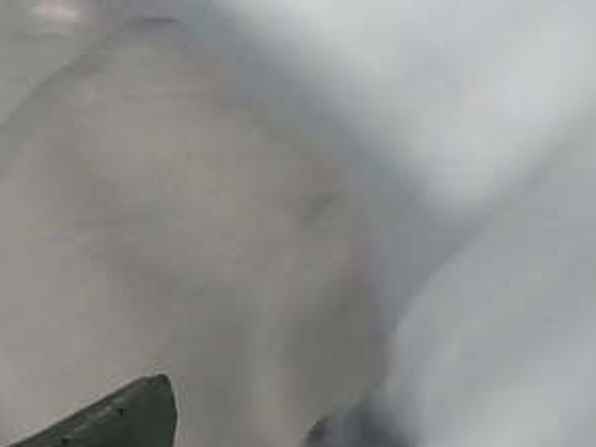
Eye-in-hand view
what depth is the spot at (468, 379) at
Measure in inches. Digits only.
8.8

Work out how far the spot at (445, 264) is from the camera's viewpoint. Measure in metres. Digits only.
0.224

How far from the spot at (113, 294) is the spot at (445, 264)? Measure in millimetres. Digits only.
97

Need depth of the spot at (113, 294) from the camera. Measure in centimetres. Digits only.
23.8

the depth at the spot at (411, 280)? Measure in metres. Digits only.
0.226

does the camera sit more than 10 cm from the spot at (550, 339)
Yes

